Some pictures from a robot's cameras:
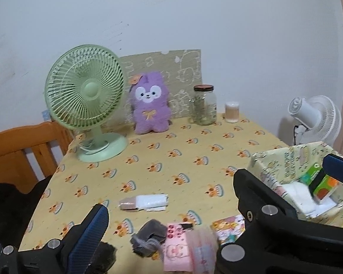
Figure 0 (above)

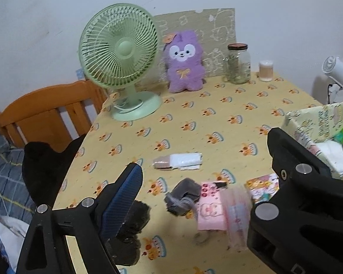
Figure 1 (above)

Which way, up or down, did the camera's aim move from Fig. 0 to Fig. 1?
down
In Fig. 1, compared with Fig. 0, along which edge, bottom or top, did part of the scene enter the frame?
bottom
